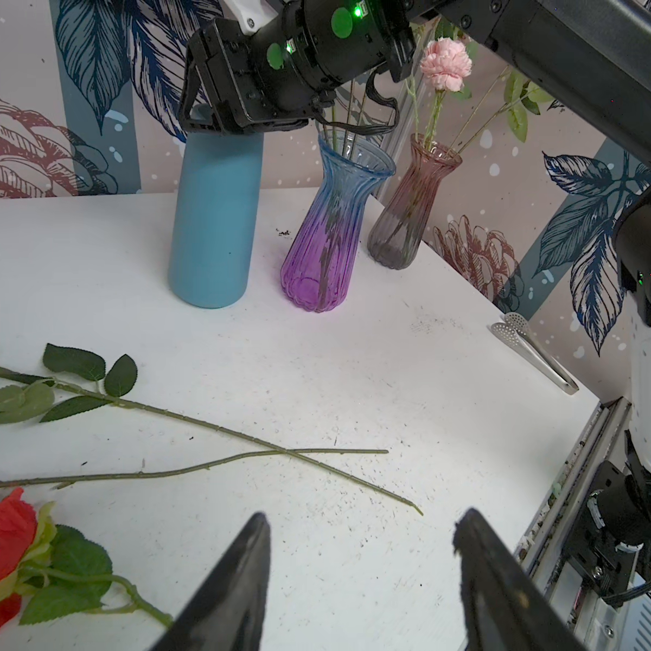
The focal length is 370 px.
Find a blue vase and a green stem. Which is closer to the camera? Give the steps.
Blue vase: pixel (219, 188), depth: about 38.8 cm
Green stem: pixel (2, 371), depth: about 33.2 cm
Depths: 33.2 < 38.8
Closer: green stem
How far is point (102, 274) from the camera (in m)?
0.461
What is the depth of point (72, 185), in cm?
54.4
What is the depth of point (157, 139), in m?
0.588
